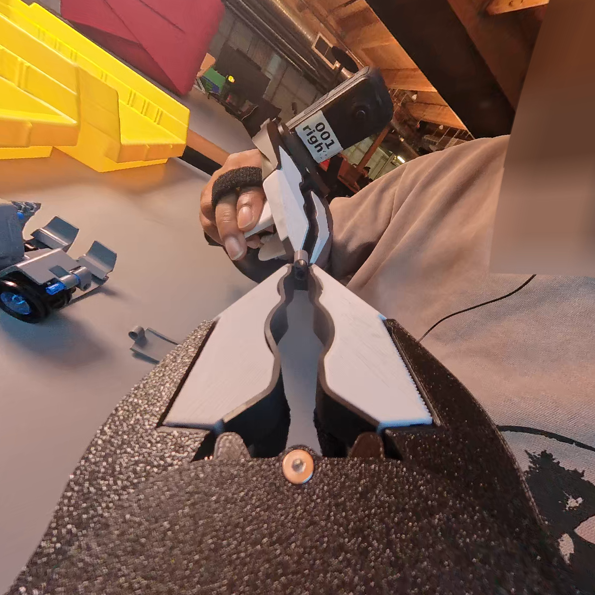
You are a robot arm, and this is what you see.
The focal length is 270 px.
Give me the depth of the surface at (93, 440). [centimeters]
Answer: Approximately 13.9cm.
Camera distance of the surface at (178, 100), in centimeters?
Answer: Approximately 79.9cm.
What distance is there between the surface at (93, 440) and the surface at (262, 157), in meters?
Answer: Straight line: 0.195m.
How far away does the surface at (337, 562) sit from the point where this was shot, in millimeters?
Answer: Somewhere near 41mm.
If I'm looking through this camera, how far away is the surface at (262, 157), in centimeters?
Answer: That's 19.0cm.
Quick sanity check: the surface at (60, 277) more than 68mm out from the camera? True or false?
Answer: true
